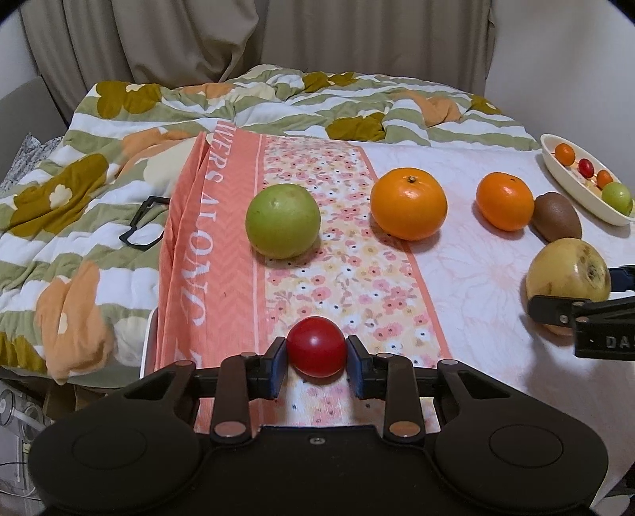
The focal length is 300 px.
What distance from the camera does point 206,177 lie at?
263 mm

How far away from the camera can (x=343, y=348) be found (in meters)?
0.142

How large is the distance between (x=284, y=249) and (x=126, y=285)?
37.6 cm

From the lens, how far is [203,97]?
2.509 ft

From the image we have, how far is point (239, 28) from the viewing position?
812 mm

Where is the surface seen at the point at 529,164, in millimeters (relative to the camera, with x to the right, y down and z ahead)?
(295, -157, 315)

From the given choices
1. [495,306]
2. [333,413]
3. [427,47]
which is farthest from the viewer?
[427,47]

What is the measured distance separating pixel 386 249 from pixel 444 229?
0.061m

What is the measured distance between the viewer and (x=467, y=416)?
62 millimetres

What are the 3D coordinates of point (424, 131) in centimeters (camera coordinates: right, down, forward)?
(28.4, -38.9, 68.9)

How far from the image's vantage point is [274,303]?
0.189 metres

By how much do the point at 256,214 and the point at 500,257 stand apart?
0.194m

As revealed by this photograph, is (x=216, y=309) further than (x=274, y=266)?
No

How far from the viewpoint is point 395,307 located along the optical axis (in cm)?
18.7

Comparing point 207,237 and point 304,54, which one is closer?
point 207,237

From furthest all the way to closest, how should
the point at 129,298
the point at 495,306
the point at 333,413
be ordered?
1. the point at 129,298
2. the point at 495,306
3. the point at 333,413

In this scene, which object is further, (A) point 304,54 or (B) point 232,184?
(A) point 304,54

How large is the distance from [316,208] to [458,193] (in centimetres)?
15.7

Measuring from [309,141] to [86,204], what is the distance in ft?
2.018

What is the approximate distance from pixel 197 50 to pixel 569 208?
52.45 inches

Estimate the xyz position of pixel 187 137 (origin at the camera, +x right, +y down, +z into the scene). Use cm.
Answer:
(-34.6, -36.8, 67.1)

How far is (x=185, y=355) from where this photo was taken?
5.89 inches

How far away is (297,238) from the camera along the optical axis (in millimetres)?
191
